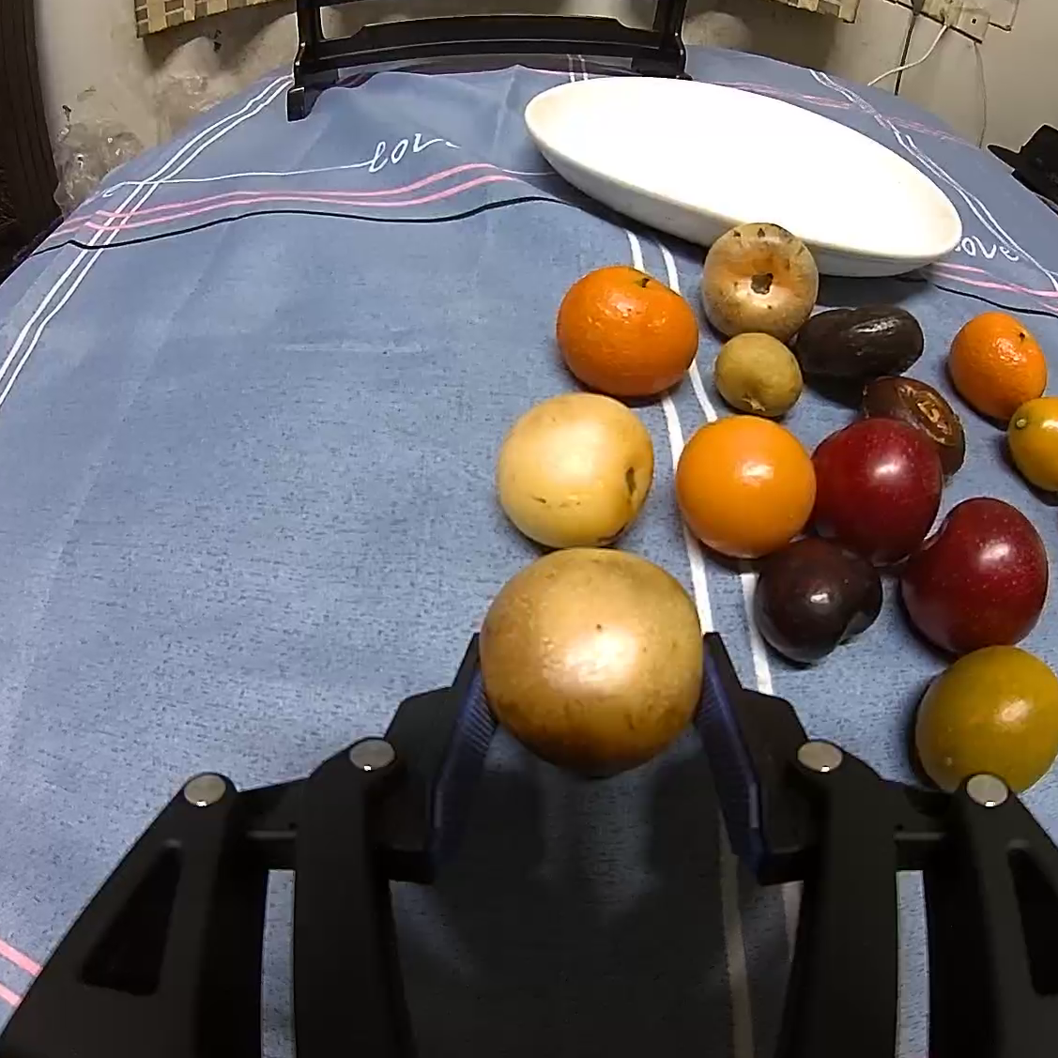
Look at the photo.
required jaw opening for the large tan fruit located at [590, 642]:
41 mm.
nearer the camera, the pale yellow fruit located at [575, 460] or the large tan fruit located at [590, 642]:
The large tan fruit.
distance camera to the orange located at [627, 337]:
161 mm.
